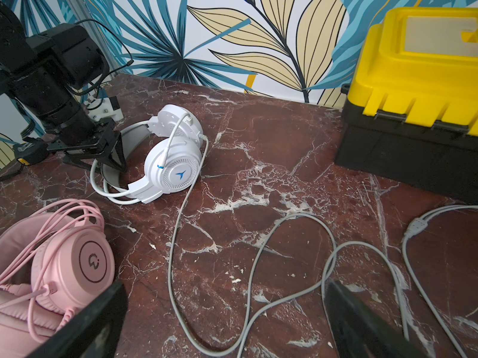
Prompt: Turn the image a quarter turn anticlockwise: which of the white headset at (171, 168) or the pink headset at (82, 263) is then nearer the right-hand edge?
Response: the pink headset

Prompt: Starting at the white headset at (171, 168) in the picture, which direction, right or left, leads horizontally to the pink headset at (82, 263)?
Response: left

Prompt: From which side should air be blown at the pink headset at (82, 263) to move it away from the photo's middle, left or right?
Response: right

